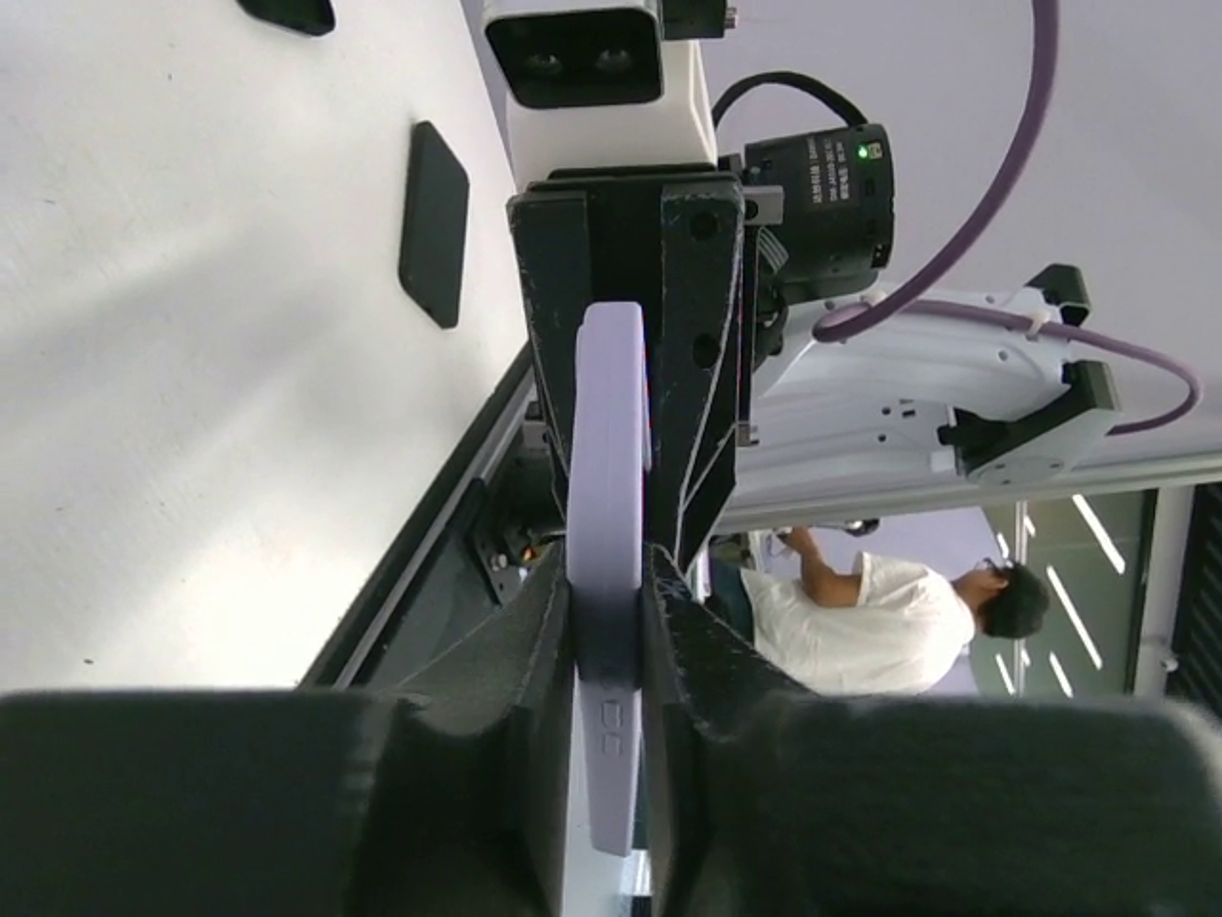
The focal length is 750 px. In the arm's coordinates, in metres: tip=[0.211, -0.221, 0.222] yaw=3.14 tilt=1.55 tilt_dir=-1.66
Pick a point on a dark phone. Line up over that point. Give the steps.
Dark phone: pixel (430, 249)
Spot straight below the gripper: left of the image
Gap right in the image ≈ 0.167 m
Gap up in the image ≈ 0.353 m
Image right, in the arm's axes = (cos(yaw), sin(yaw)) = (cos(3.14), sin(3.14)) = (-1.000, 0.002)
Image up, in the arm's axes = (-sin(yaw), cos(yaw)) = (-0.002, -1.000)
Move = gap right × image right + gap up × image up = 0.167 × (-1.000, 0.002) + 0.353 × (-0.002, -1.000) = (-0.168, -0.353) m
Target = tip + move = (0.211, -0.221) + (-0.168, -0.353) = (0.043, -0.574) m
Distance to move = √((-0.168)² + (-0.353)²) = 0.391 m
Already lined up (within 0.02 m)? 0.391 ≥ 0.02, so no
